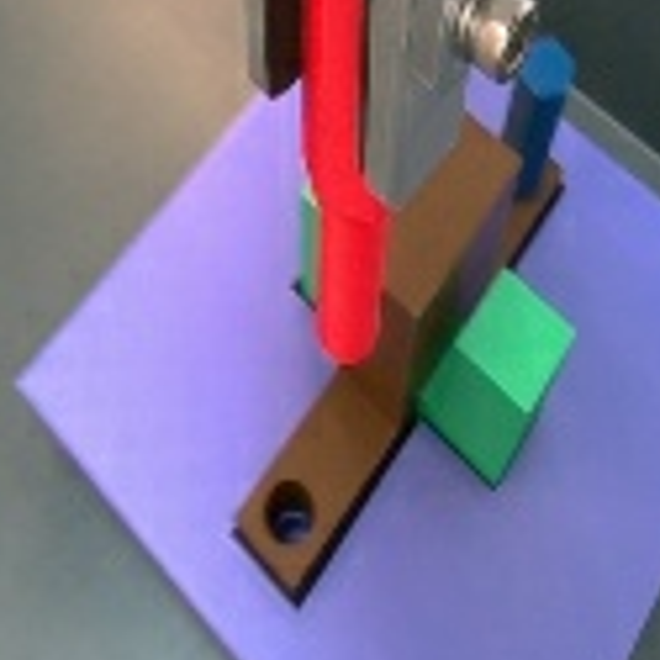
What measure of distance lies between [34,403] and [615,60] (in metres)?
0.311

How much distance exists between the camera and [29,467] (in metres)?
0.377

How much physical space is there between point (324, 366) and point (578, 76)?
0.211 m

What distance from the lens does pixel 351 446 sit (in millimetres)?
316

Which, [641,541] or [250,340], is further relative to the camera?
[250,340]

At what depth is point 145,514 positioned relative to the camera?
0.316m

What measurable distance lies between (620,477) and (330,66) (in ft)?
0.754

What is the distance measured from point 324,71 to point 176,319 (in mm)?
216

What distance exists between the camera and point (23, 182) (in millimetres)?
429

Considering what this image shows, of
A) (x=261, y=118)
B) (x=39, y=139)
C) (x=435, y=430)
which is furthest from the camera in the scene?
(x=39, y=139)

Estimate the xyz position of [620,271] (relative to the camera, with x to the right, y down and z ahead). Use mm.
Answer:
(124, -19, 355)

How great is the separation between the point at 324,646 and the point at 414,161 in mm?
195

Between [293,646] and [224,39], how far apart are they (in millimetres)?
269

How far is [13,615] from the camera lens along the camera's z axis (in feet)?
1.165

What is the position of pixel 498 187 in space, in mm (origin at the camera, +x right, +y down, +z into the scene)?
(56, -36, 273)

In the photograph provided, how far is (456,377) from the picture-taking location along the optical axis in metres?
0.292

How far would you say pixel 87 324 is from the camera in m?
0.342

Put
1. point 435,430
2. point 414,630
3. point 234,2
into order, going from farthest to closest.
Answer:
1. point 234,2
2. point 435,430
3. point 414,630

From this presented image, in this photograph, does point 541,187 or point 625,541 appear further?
point 541,187

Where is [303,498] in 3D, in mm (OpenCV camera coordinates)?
(-10, 49, 321)

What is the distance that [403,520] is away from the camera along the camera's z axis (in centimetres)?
31.7

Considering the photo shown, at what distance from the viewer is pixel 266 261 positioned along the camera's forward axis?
354 mm

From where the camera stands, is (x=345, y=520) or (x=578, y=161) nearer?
(x=345, y=520)
